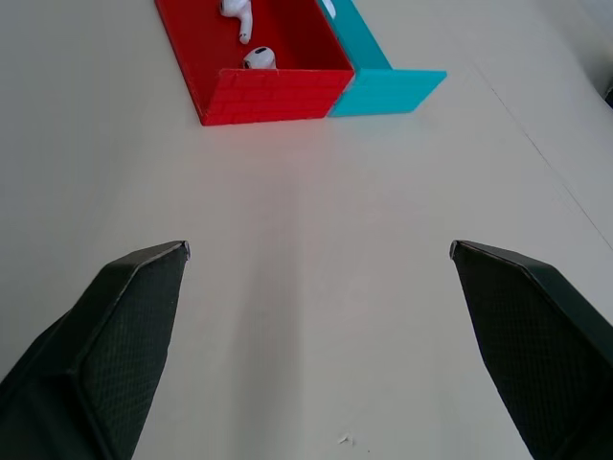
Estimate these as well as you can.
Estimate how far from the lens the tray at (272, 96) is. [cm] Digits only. 18.7
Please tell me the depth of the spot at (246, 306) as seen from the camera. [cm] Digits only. 15.2
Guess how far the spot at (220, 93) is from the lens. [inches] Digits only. 6.7
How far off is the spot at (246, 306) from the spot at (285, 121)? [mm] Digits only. 109
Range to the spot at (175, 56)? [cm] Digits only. 20.1
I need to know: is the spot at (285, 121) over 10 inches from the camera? no
